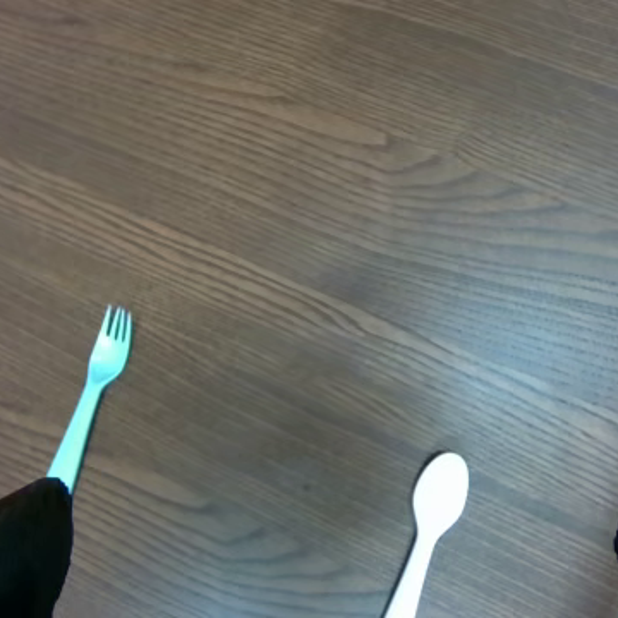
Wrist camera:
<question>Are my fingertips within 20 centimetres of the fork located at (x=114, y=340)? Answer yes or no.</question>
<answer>no</answer>
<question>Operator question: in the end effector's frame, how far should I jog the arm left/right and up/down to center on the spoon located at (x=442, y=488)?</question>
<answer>Go 5.9 centimetres right and 19.1 centimetres down.</answer>
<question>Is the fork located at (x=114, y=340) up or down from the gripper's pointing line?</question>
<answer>Move the gripper down.</answer>
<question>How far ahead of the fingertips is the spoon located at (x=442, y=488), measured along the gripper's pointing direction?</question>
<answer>About 20.4 centimetres along the axis.</answer>
